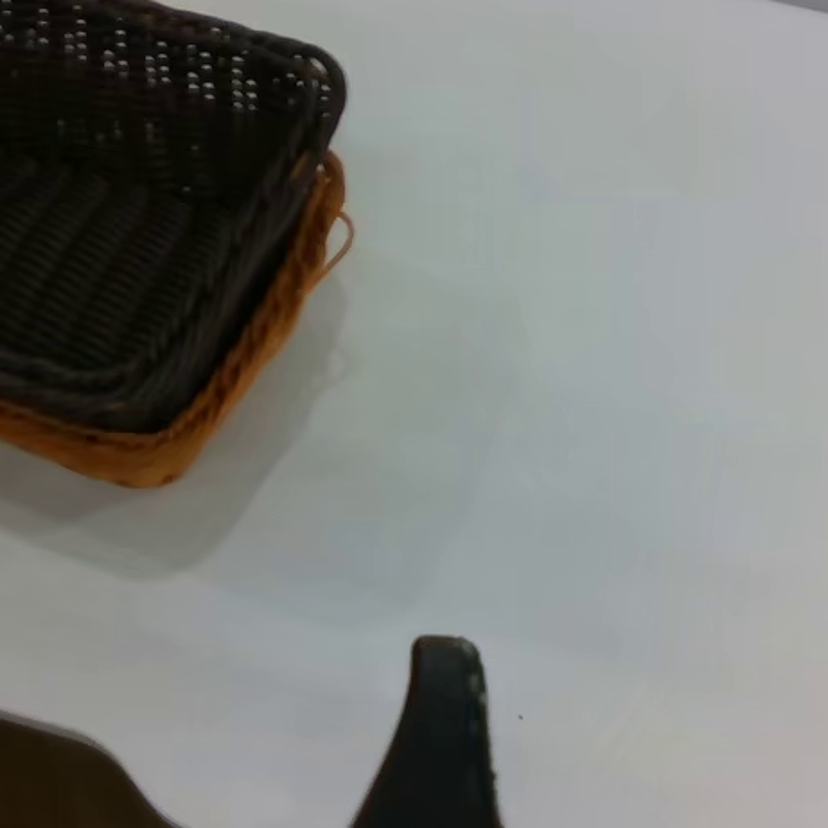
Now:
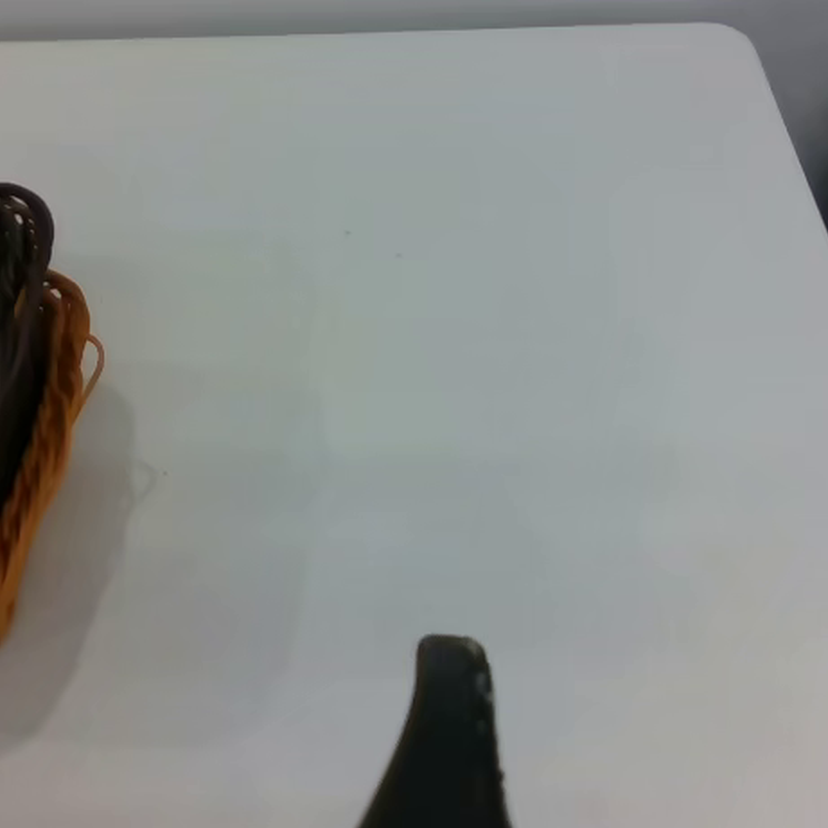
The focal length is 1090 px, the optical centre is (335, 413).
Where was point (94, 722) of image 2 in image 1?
[245, 577]
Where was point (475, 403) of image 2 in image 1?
[687, 387]
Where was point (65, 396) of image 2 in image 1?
[306, 266]
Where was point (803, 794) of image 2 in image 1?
out of view
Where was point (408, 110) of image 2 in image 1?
[699, 71]
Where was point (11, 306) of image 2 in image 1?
[291, 166]
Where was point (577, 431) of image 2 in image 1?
[785, 446]
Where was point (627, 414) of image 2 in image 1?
out of view
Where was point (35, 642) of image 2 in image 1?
[209, 486]
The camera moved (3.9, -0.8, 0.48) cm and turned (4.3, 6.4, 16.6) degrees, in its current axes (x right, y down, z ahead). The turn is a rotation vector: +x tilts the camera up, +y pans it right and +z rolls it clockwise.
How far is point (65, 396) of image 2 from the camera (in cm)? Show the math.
Match in image 1: (306, 266)
Lens distortion: small
Without the rotation = (306, 266) rotated by (-4.3, -6.4, -16.6) degrees = (156, 378)
Disparity in x = 156 − 65 = 91 px
Pixels from centre = 156 − 335 = -179 px
Depth = (focal length × move right − pixels from centre × move ahead) / disparity = (1090 × 3.9 − (-179) × 0.48) / 91 = (4251 − (-85.92)) / 91 = 4336.92 / 91 = 47.7 cm
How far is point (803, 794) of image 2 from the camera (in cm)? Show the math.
Match in image 1: out of view, so can't triangulate
Depth by eye ≈ 46.7 cm
